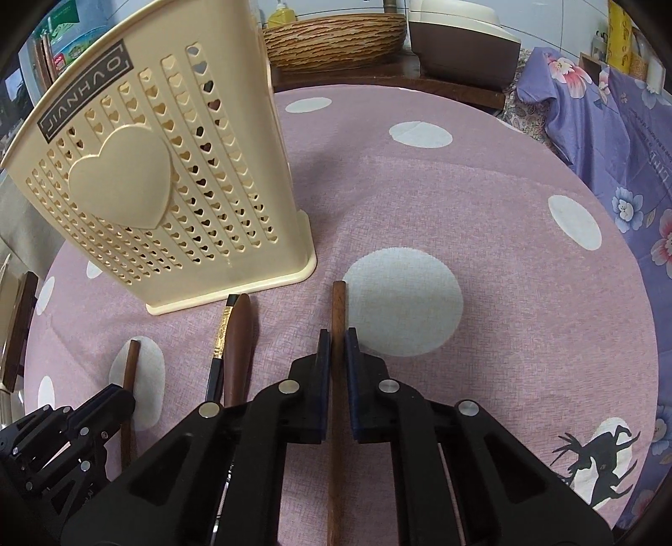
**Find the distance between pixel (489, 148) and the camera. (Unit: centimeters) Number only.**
21.9

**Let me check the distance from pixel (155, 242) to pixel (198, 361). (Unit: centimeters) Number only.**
7.3

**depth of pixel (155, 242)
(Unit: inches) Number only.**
4.2

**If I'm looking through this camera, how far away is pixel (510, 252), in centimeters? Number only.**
14.6

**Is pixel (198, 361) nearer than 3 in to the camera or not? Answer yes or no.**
No

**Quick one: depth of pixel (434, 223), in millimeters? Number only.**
167

